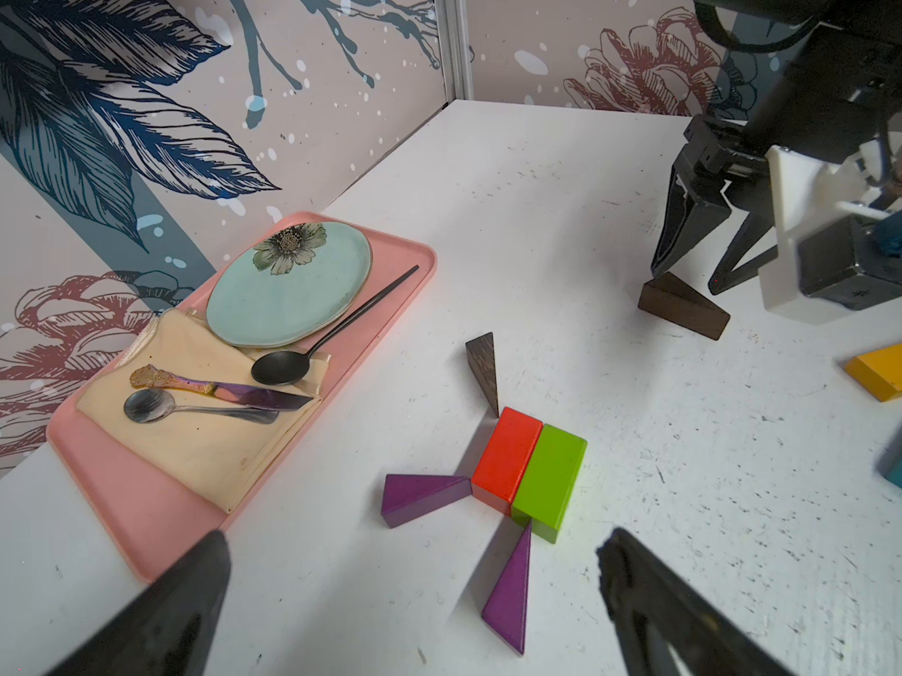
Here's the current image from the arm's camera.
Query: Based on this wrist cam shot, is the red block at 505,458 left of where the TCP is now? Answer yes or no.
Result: No.
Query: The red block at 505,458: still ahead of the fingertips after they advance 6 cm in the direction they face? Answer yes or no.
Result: Yes.
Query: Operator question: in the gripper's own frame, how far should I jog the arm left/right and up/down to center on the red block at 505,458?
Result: 6.2 cm right, 10.6 cm down.
